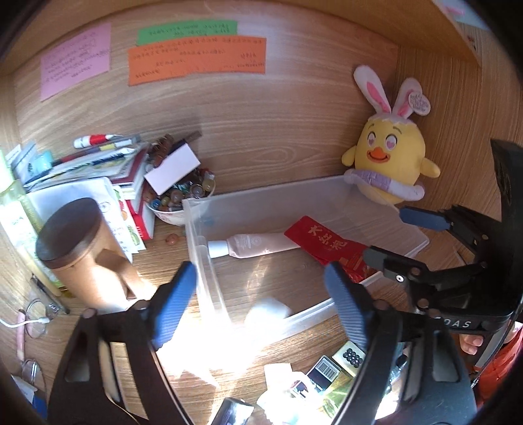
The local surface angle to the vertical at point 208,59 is 0 degrees.
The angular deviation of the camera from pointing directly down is 50 degrees.
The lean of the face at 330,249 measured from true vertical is 75 degrees.
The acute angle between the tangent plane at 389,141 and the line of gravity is 23 degrees.
